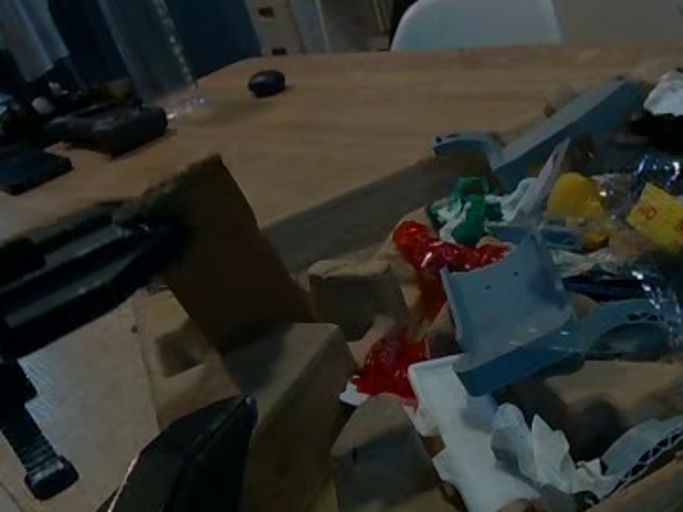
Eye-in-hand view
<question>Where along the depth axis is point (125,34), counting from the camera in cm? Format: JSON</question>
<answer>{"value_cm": 83.7}</answer>
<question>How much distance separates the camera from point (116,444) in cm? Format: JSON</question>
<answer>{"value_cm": 36.5}</answer>
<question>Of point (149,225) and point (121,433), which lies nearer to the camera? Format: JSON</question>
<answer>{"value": "point (149,225)"}</answer>
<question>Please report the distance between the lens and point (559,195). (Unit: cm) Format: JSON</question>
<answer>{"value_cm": 35.0}</answer>
